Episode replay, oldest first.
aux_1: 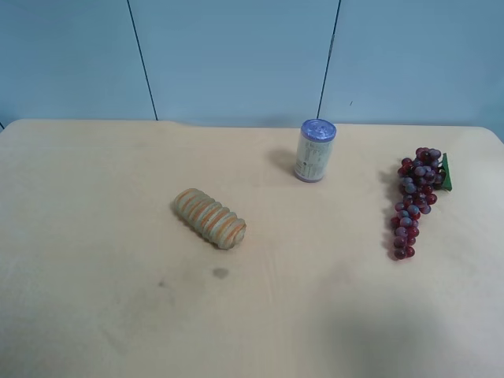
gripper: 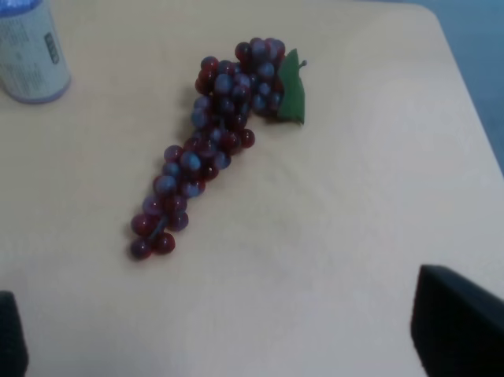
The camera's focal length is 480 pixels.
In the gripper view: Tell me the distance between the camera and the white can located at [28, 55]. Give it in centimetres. About 44.2 cm
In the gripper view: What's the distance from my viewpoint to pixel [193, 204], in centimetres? About 43.2 cm
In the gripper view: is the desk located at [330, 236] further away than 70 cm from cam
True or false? False
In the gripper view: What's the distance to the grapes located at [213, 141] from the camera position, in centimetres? About 42.5 cm
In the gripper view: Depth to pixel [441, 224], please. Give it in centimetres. About 43.6 cm
